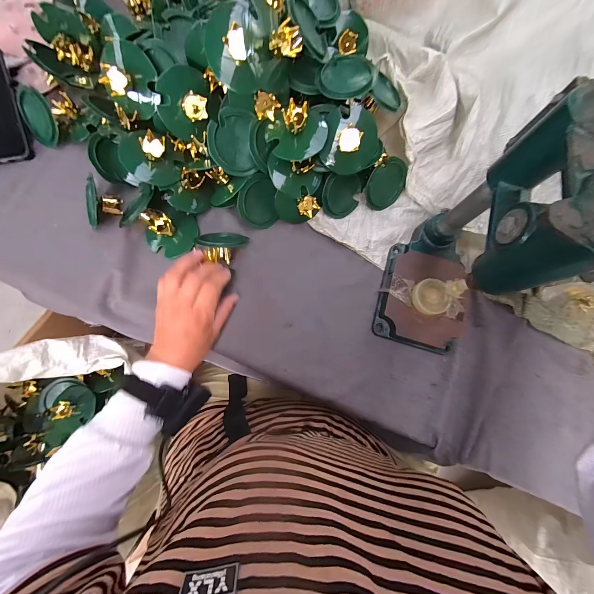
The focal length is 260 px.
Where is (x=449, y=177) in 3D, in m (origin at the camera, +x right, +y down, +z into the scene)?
(0.237, -0.185, 0.408)

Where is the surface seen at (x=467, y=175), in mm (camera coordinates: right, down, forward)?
(269, -191, 415)

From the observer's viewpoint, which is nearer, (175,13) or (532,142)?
(532,142)

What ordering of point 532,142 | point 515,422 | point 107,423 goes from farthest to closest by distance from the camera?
1. point 515,422
2. point 107,423
3. point 532,142

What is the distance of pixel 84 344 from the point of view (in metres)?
0.43

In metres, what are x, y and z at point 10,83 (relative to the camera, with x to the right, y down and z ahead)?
(-0.430, -0.319, 0.394)

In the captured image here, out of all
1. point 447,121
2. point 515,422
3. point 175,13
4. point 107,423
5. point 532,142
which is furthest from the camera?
point 447,121

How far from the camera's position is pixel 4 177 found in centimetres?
39.6

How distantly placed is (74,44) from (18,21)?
4.74 inches

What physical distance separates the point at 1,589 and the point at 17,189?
0.48 meters

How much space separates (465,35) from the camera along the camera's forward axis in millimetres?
434

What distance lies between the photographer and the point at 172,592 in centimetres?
15.5

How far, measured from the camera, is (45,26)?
1.278 ft

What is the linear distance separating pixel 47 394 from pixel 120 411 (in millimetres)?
342

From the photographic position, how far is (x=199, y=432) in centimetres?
40.1

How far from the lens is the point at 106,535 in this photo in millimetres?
236

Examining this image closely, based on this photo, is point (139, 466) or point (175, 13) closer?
point (139, 466)

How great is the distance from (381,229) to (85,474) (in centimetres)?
46.0

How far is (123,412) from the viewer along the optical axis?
0.911 ft

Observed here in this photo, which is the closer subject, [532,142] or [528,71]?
[532,142]

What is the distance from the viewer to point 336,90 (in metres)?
0.35

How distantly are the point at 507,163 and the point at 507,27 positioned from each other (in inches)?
14.40

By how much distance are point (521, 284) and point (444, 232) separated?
0.17 metres
